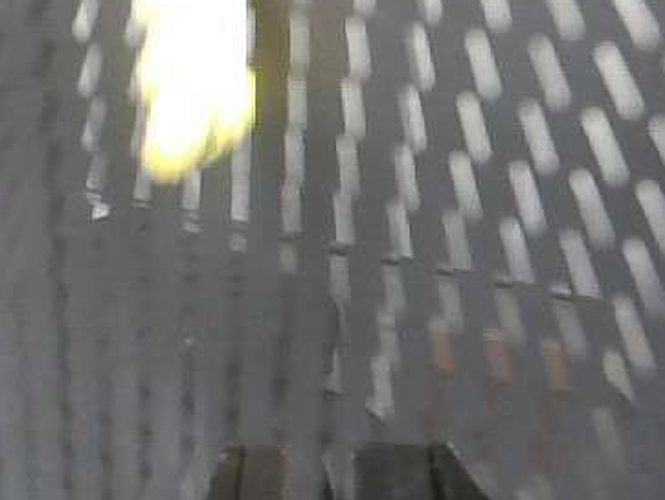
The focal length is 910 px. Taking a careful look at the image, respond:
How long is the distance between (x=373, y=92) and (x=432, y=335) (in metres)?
0.07

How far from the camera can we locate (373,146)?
0.791ft

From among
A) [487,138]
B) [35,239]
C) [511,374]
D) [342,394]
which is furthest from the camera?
[35,239]

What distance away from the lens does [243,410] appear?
0.940 ft

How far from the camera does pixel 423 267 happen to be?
0.25m

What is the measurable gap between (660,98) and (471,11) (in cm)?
4.9

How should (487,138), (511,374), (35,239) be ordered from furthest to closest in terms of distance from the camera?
(35,239)
(511,374)
(487,138)

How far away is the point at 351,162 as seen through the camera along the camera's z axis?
24.5 cm

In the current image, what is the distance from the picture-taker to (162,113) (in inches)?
8.68

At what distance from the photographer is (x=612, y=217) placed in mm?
225

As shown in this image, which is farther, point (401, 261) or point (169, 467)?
point (169, 467)

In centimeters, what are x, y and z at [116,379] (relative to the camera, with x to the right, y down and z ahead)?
(-7.1, 4.3, 30.0)

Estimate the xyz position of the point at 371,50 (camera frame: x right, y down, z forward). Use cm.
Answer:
(1.0, -5.1, 23.3)

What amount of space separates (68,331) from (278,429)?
0.254 ft

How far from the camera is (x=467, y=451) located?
0.26m

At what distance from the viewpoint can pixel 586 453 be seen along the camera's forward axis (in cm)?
25.0

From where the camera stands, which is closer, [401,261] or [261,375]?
[401,261]

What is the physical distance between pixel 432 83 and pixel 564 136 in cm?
3.5

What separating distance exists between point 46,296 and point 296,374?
0.09 m

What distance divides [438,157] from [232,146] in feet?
0.19

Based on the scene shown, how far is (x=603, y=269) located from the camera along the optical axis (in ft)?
0.76

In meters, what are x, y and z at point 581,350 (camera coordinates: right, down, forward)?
(0.066, 0.027, 0.240)
